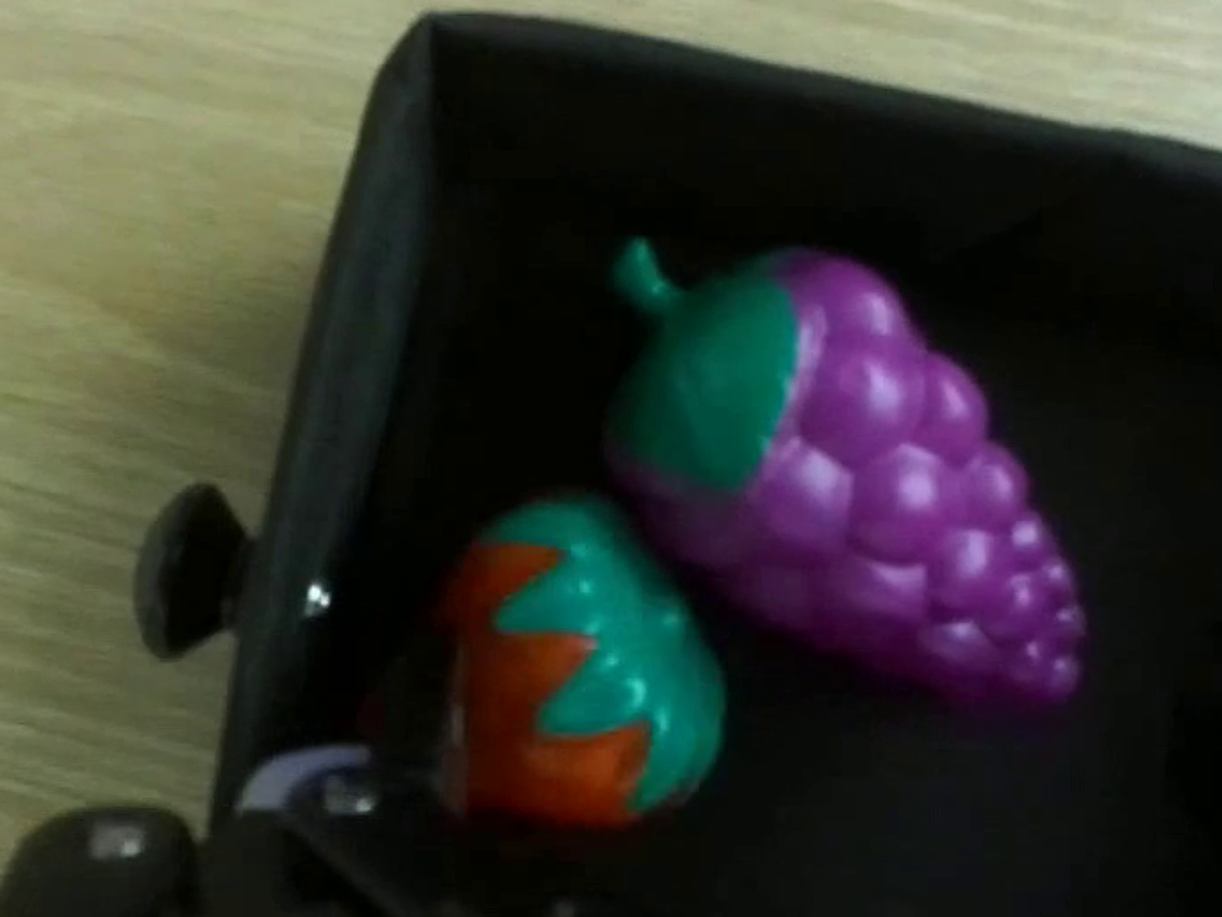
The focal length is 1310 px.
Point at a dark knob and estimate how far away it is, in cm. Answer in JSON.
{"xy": [193, 548], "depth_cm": 18.6}
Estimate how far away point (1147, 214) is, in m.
0.154
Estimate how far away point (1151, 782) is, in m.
0.204
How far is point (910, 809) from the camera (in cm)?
20.3
